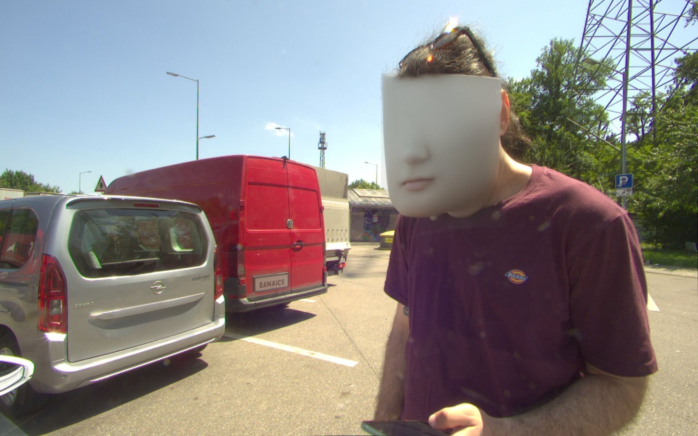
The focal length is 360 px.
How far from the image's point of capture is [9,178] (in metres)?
66.4

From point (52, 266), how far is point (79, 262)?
0.54 feet

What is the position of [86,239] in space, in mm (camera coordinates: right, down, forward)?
(-2239, 125, 3039)

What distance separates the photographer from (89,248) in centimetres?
300

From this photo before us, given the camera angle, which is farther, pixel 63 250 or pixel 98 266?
pixel 98 266

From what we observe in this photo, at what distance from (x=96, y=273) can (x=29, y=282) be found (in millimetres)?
406

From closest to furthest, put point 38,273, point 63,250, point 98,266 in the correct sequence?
point 38,273 < point 63,250 < point 98,266

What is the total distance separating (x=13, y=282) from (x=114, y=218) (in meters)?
0.82

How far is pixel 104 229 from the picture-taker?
323 cm

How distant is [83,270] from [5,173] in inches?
3433

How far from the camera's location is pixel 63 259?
2.75 metres

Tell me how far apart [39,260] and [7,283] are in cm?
51

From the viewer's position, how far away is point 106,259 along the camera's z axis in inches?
125

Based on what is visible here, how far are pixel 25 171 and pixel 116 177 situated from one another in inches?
3315

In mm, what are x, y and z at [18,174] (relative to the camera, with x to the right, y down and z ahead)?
(-61713, -9072, 66547)

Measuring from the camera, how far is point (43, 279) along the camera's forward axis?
2.67 metres

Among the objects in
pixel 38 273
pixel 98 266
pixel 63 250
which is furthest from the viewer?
pixel 98 266

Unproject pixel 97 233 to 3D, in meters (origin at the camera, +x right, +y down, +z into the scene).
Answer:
(-2.26, 0.07, 3.20)

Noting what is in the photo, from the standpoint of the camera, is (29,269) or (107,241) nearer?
(29,269)

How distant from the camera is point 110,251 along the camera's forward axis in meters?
3.03

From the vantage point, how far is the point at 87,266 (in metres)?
2.87

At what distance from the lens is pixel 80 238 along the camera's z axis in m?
2.84
